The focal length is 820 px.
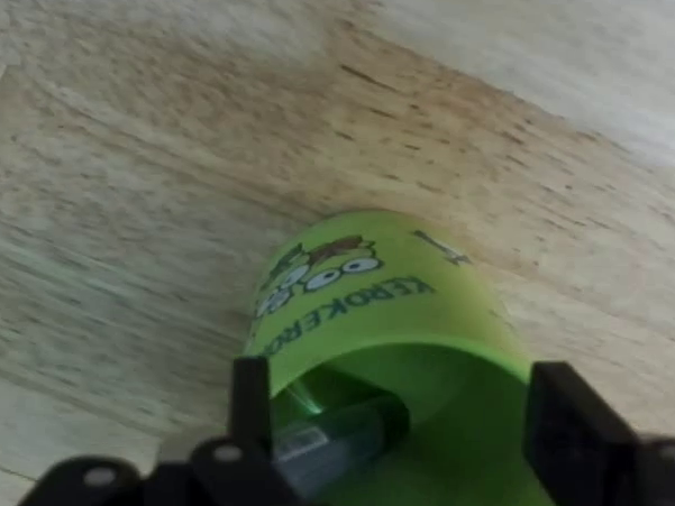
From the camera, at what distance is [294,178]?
0.269 metres

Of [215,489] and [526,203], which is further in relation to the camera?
[526,203]

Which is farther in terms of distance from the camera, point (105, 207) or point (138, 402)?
point (138, 402)

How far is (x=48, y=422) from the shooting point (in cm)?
29.7

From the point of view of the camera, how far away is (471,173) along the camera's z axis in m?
0.272

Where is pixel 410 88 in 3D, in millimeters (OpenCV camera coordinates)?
(22, -50, 261)

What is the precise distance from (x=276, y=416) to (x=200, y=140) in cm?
9.6

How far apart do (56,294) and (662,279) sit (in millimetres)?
205

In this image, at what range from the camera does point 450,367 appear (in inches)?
11.02

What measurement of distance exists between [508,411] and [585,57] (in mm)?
109

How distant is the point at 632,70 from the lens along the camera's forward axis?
0.263 metres

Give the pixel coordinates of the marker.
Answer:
(343, 443)

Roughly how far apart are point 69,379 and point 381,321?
5.96 inches

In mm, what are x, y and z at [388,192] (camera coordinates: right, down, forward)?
(16, -19, 272)

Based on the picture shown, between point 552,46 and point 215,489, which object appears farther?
point 552,46

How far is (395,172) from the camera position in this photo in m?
0.270

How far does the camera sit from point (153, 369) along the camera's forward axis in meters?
0.291

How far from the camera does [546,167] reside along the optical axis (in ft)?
0.893
